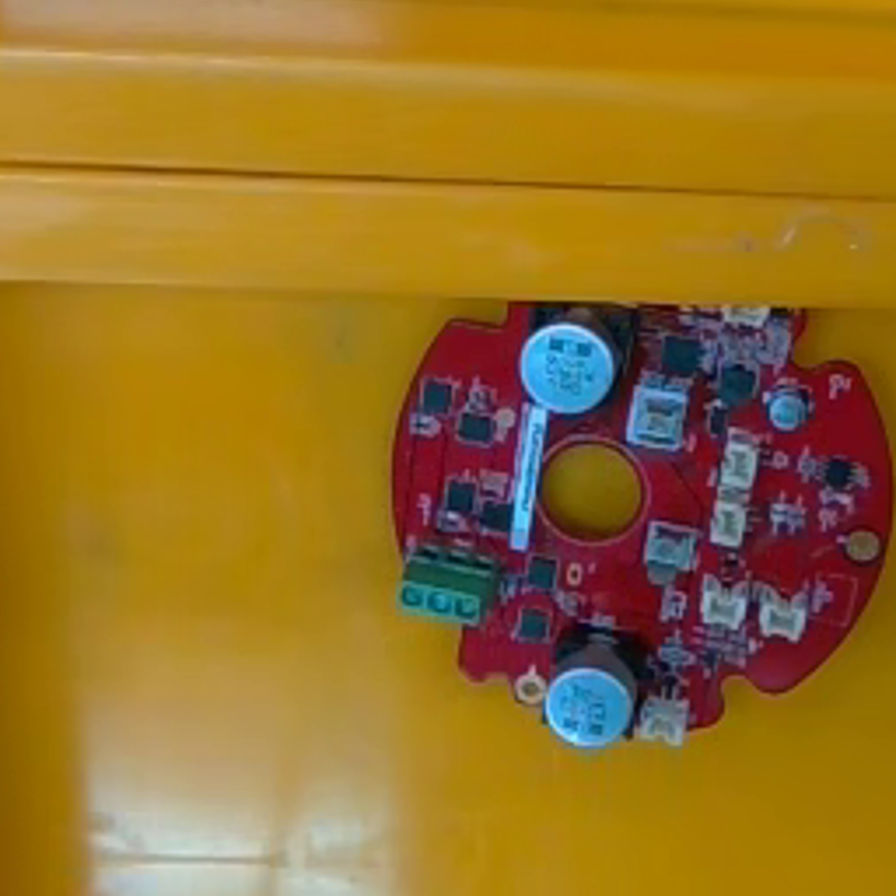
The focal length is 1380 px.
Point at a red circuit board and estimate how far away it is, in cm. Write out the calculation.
Location: (817, 516)
Endpoints: (397, 521), (890, 521)
Size in pixels = 890 - 397 = 493 px
Actual size ≈ 8.9 cm
Distance from the camera = focal length · actual size / size in pixels = 1380 · 8.9 / 493 = 24.9 cm
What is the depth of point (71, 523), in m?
0.26
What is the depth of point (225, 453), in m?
0.25
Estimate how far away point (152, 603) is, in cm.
26.1
